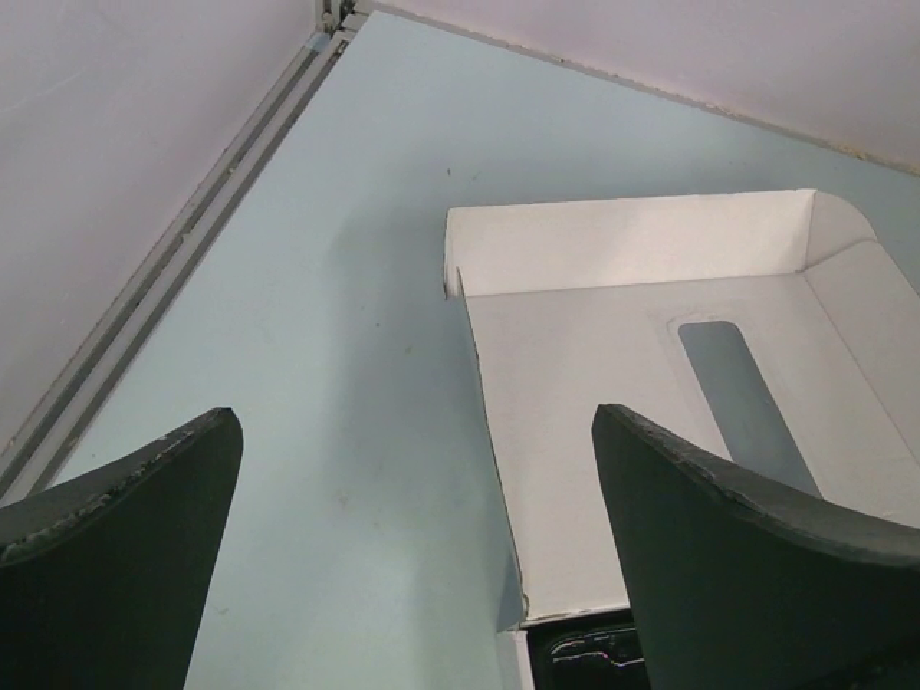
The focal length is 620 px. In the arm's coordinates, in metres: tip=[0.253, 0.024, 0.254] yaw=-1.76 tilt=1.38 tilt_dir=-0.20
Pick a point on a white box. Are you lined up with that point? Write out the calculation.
White box: at (584, 276)
Where the gripper would land if lowered straight down: (394, 582)
Gap right in the image ≈ 0.128 m
Gap up in the image ≈ 0.196 m
Image right, in the arm's axes = (cos(yaw), sin(yaw)) = (cos(-1.76), sin(-1.76)) = (-0.188, -0.982)
Image up, in the arm's axes = (-sin(yaw), cos(yaw)) = (0.982, -0.188)
Move = gap right × image right + gap up × image up = 0.128 × (-0.188, -0.982) + 0.196 × (0.982, -0.188) = (0.168, -0.163) m
Goal = tip + move = (0.253, 0.024) + (0.168, -0.163) = (0.421, -0.139) m
Distance to move = √(0.168² + (-0.163)²) = 0.234 m
Lined up (within 0.02 m)? 0.234 ≥ 0.02, so no
